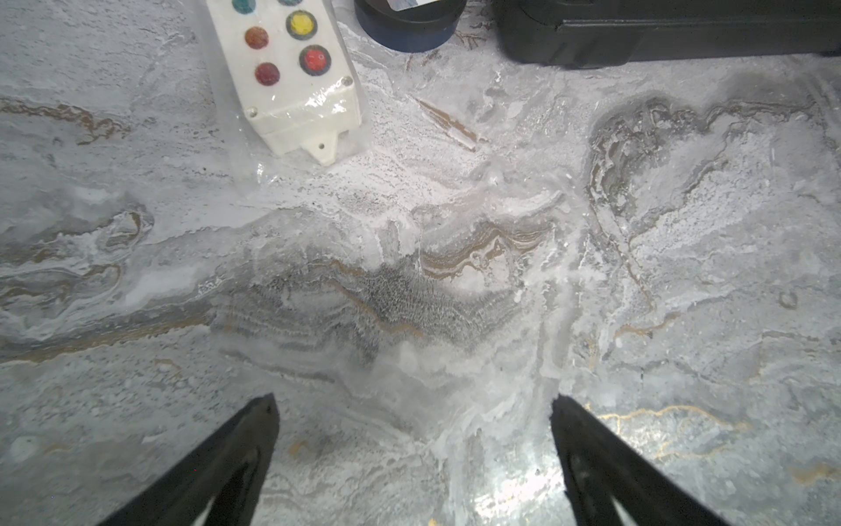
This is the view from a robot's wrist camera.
Prompt: Determine the lateral and vertical displacement of the end effector required to align it with the black plastic case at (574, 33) in the gripper frame.
Response: Right: 9.7 cm and up: 11.6 cm

Prompt: What depth would a depth sensor at the camera report for the black plastic case?
Response: 17.7 cm

